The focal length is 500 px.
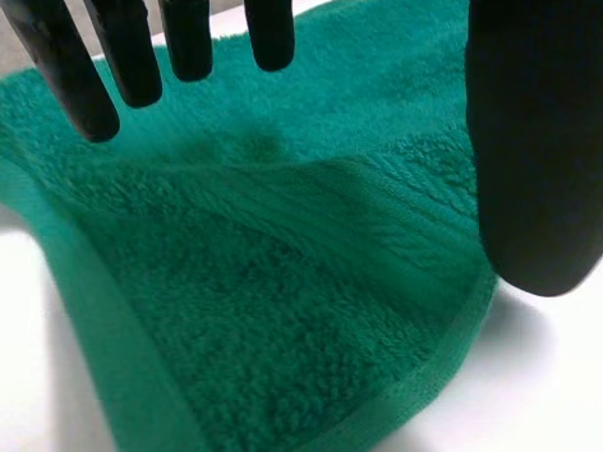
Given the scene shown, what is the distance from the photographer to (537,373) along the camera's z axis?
23.9 centimetres

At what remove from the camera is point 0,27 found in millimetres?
519

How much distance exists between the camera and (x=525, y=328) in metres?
0.256

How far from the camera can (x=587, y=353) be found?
0.245 m

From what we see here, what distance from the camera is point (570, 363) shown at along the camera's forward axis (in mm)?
241

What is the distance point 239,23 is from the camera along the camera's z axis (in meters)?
0.573

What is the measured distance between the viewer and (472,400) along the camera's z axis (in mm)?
230
